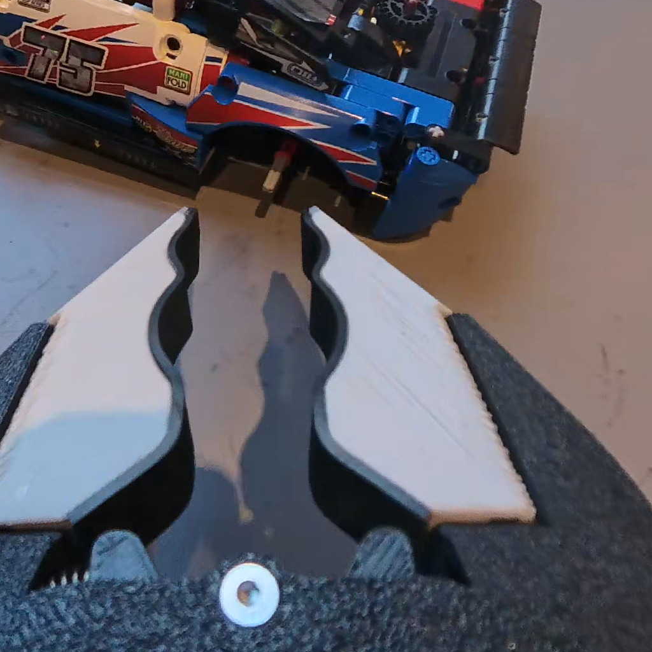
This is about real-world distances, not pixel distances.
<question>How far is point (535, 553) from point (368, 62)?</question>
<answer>About 16.2 cm.</answer>
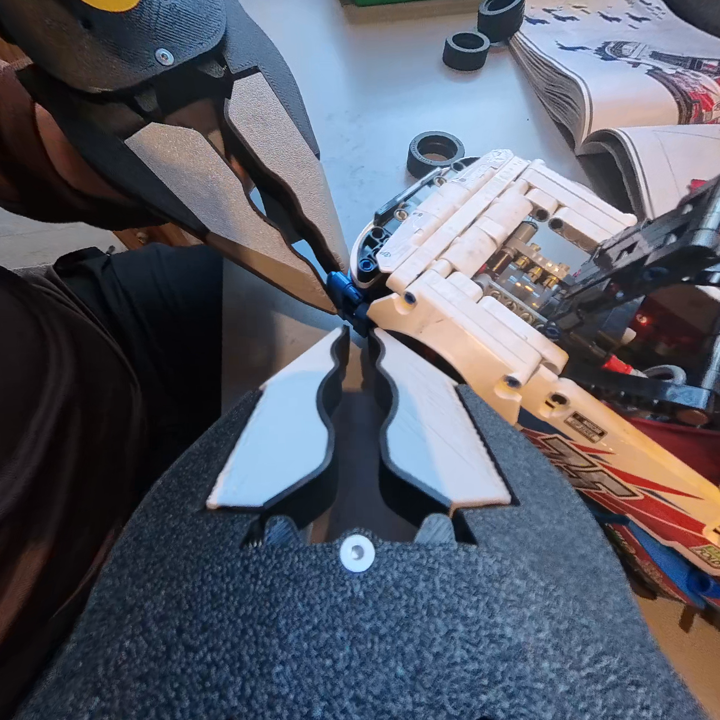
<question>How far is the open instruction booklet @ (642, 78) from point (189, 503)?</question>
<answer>About 40.7 cm.</answer>
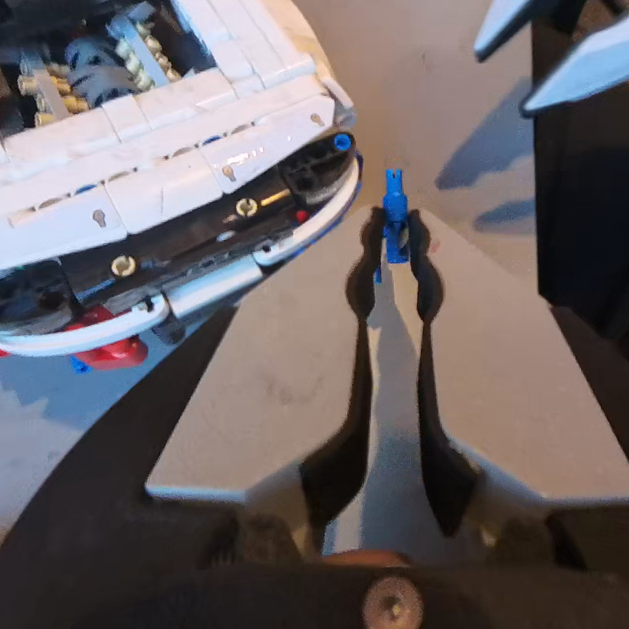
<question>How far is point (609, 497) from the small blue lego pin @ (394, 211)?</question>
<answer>About 9.5 cm.</answer>
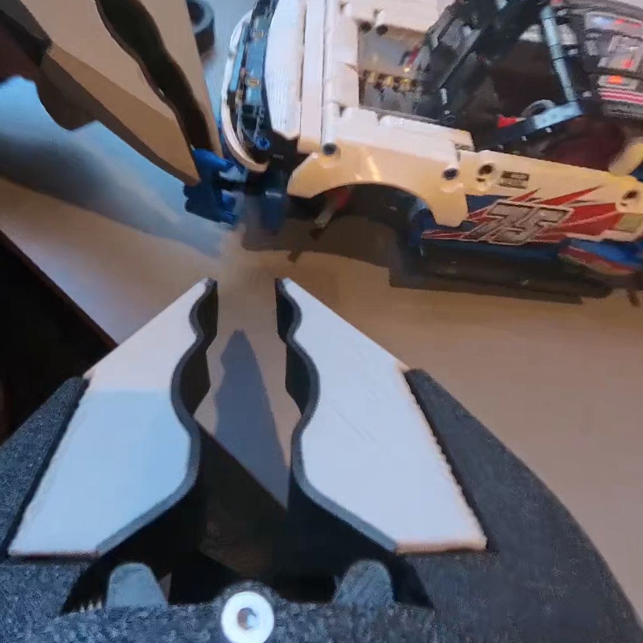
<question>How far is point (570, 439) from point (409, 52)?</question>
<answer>About 19.7 cm.</answer>
